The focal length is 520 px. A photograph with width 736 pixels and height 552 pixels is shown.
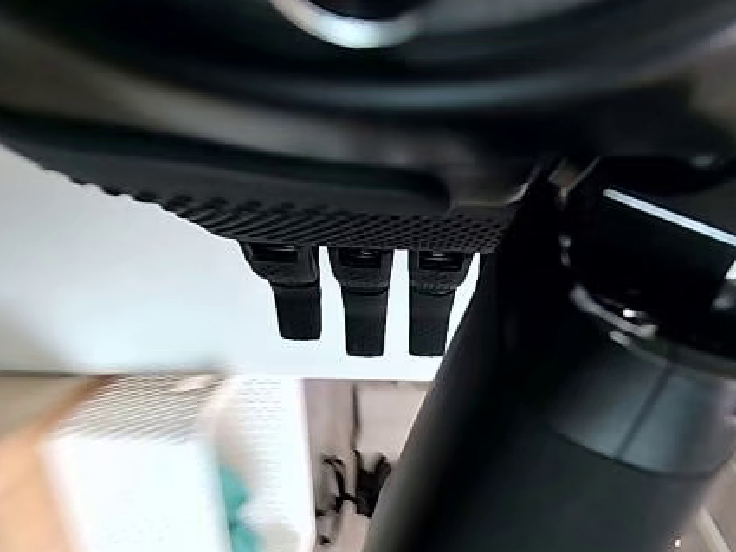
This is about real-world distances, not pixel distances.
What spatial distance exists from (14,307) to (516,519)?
0.564m

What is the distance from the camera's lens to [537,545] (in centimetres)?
6.0

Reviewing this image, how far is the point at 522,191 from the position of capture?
0.068 m

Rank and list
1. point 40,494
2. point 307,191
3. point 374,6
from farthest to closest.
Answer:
1. point 40,494
2. point 307,191
3. point 374,6

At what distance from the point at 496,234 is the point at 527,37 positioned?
4.2 cm

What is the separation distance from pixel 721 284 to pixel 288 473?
63.6 centimetres

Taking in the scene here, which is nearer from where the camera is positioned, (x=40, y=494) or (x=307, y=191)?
(x=307, y=191)

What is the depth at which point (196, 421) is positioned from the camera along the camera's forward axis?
44.8cm

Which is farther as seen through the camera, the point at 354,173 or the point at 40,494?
the point at 40,494

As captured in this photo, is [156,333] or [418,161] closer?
[418,161]

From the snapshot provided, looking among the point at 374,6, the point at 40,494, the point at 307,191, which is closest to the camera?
the point at 374,6

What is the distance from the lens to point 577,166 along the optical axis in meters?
0.061

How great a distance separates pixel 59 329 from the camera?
0.515 meters

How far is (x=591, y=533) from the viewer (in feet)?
0.187

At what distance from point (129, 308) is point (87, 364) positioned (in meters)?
0.080

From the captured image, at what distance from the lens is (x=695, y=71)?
4.9cm

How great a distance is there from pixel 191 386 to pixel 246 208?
0.441m

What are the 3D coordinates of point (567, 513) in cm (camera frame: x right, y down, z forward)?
(2.3, 2.8, 5.7)

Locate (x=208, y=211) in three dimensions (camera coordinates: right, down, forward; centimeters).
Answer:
(-2.4, -0.9, 8.5)

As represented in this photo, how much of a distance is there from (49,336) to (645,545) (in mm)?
568

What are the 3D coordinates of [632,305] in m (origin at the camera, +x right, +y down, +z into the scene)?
(0.030, 0.003, 0.057)

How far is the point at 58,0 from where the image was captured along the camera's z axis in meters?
0.051

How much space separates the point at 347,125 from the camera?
2.28 inches
